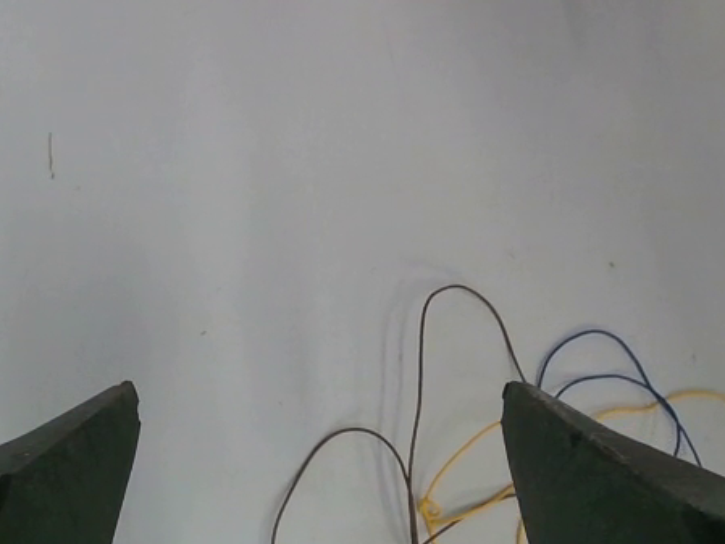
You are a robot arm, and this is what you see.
| the point at (680, 176) camera range | 436 millimeters |
| Euclidean distance the point at (209, 391) to the point at (191, 94) | 165 millimeters |
| the point at (422, 196) depth value | 380 millimeters |
| distance the point at (574, 355) to the point at (680, 176) | 150 millimeters |
| the point at (520, 270) camera range | 389 millimeters |
| the point at (252, 202) z-depth | 351 millimeters |
